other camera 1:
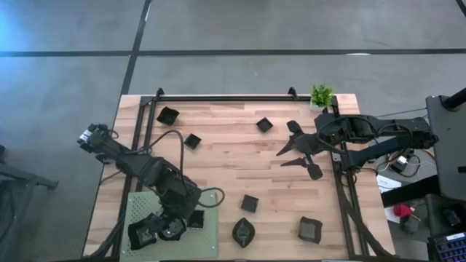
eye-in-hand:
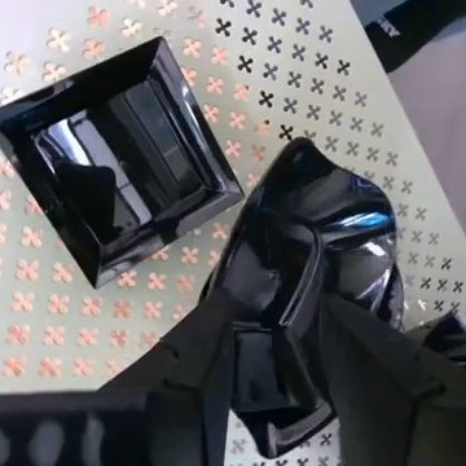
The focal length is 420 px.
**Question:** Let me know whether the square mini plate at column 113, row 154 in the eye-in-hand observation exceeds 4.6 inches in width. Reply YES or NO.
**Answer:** NO

